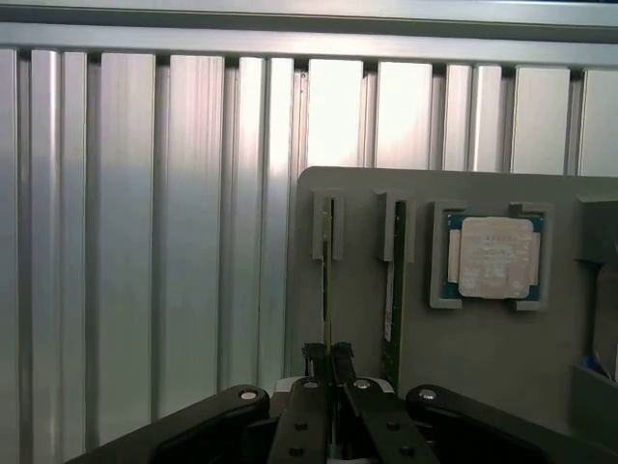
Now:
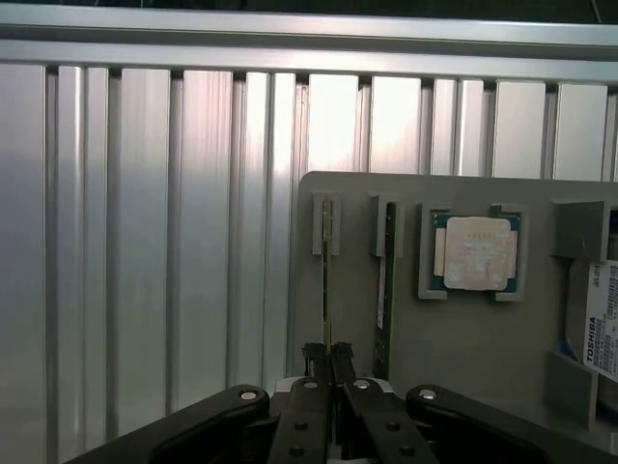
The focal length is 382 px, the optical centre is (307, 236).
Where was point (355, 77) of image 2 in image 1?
[360, 63]
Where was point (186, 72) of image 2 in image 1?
[173, 58]
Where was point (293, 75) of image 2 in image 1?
[290, 61]
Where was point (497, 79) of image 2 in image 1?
[517, 65]
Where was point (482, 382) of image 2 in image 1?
[499, 399]
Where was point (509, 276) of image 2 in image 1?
[531, 283]
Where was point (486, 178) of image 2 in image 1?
[505, 174]
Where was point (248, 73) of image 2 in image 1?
[241, 59]
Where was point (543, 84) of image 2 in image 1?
[567, 70]
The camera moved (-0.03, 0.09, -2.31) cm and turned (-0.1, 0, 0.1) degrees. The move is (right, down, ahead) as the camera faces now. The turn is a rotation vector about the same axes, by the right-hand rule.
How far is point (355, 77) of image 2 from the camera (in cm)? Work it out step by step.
Match in image 1: (360, 63)
Lens distortion: small
Corrected for the turn = (360, 63) rotated by (0.1, 0, -0.1) degrees = (360, 62)
Disparity in y = 62 − 77 = -15 px
Pixels from centre = 62 − 236 = -174 px
Depth = (focal length × move down − pixels from centre × move ahead) / disparity = (382 × 0.09 − (-174) × (-2.31)) / (-15) = (34.38 − 401.94) / (-15) = -367.56 / (-15) = 24.5 cm
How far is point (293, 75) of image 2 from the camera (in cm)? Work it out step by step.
Match in image 1: (290, 61)
Lens distortion: small
Corrected for the turn = (290, 61) rotated by (0.1, 0, -0.1) degrees = (290, 60)
Disparity in y = 60 − 75 = -15 px
Pixels from centre = 60 − 236 = -176 px
Depth = (focal length × move down − pixels from centre × move ahead) / disparity = (382 × 0.09 − (-176) × (-2.31)) / (-15) = (34.38 − 406.56) / (-15) = -372.18 / (-15) = 24.8 cm
